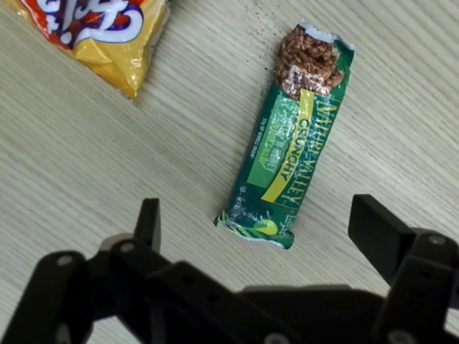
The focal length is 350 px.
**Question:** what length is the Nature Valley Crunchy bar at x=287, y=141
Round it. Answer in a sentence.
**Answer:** The real-world length of the Nature Valley Crunchy bar at x=287, y=141 comes to approximately 0.12 m.

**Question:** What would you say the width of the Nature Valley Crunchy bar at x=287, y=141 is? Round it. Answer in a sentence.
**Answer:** The width across the Nature Valley Crunchy bar at x=287, y=141 works out to 0.04 m.

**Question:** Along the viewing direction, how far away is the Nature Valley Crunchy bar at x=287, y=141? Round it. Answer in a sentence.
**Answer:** Measured from the camera, the Nature Valley Crunchy bar at x=287, y=141 is 0.20 m away.

